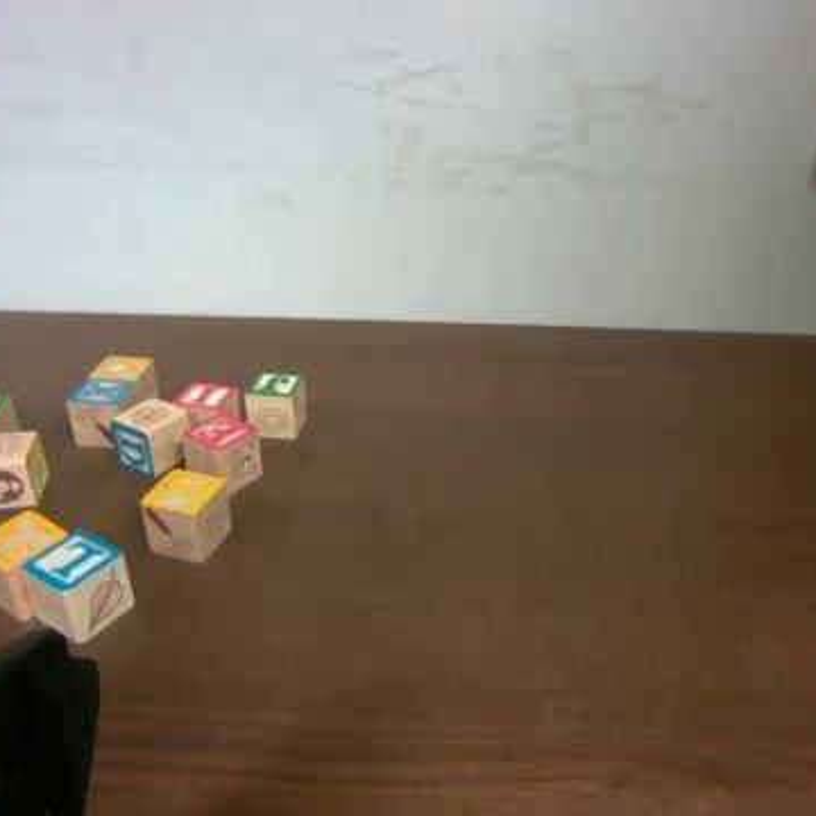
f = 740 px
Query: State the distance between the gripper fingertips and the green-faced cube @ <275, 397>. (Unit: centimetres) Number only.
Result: 36.3
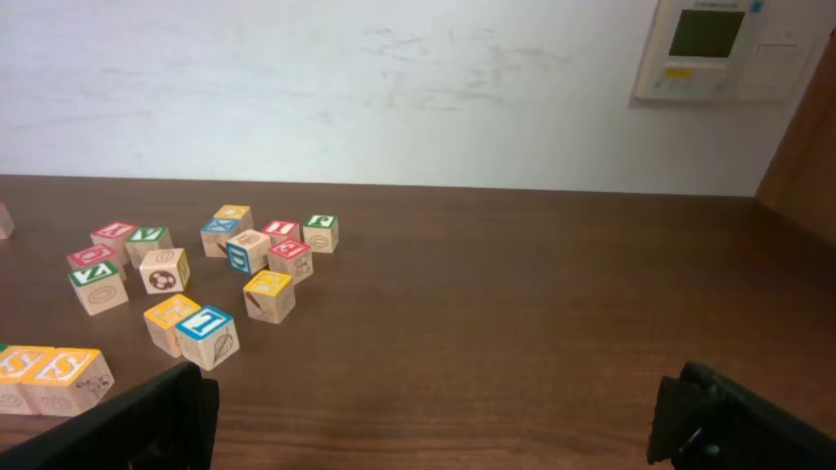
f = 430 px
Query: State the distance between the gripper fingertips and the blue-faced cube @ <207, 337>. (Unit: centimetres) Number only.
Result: 25.4
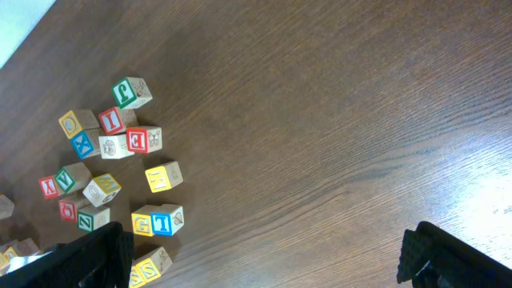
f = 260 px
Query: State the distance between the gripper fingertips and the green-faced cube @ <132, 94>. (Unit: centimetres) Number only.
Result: 28.1
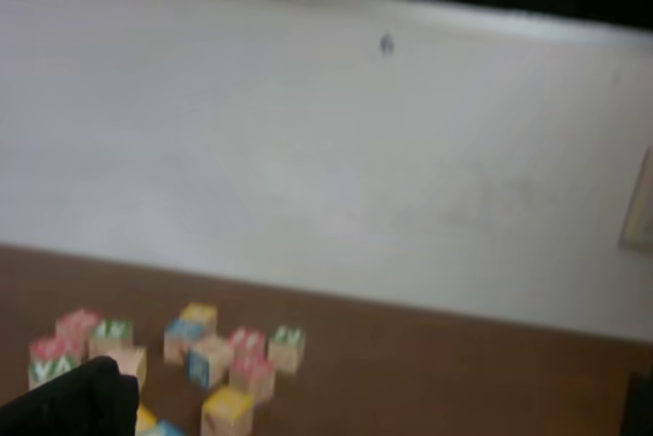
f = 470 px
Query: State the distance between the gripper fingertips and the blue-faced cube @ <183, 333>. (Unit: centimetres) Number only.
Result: 41.1
